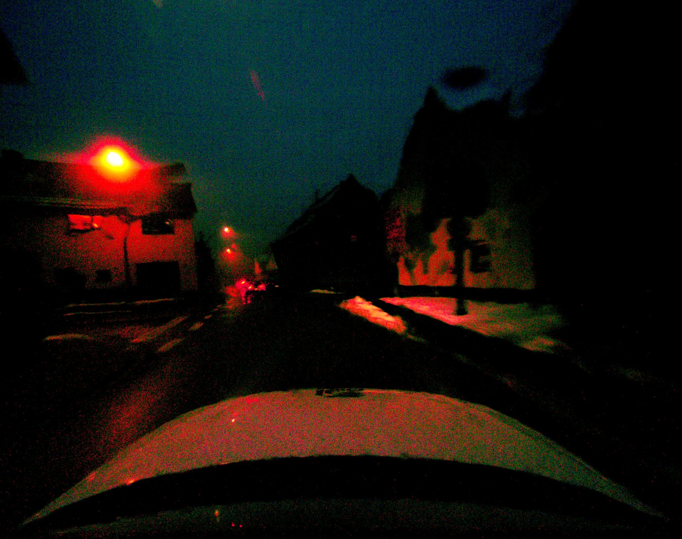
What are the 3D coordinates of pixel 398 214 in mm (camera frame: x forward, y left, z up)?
(15363, -2936, 2763)

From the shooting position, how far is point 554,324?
7295 mm

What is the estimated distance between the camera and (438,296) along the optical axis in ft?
48.8

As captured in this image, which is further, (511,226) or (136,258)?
(136,258)

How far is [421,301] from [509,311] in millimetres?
3537

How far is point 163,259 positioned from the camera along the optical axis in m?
19.7

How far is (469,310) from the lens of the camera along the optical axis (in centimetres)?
938

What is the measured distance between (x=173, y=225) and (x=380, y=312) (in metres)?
16.4

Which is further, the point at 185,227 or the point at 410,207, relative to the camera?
the point at 185,227

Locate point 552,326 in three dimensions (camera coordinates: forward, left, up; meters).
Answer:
(7.14, -5.04, -1.35)

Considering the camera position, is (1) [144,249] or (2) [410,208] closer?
(2) [410,208]

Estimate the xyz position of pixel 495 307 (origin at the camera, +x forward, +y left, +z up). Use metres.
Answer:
(9.59, -4.95, -1.20)

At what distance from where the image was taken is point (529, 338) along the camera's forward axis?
6.17 meters

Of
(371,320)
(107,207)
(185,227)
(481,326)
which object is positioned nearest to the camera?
(481,326)

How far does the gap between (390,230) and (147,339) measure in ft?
39.6

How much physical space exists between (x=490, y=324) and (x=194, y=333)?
27.1ft

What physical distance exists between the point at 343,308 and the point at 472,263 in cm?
608

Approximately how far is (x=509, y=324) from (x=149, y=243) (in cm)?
2076

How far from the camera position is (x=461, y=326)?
784 centimetres

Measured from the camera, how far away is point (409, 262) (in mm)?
16773

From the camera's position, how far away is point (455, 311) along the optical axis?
952cm

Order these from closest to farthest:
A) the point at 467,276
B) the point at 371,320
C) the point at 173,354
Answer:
the point at 173,354 < the point at 371,320 < the point at 467,276

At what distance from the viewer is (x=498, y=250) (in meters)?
11.9
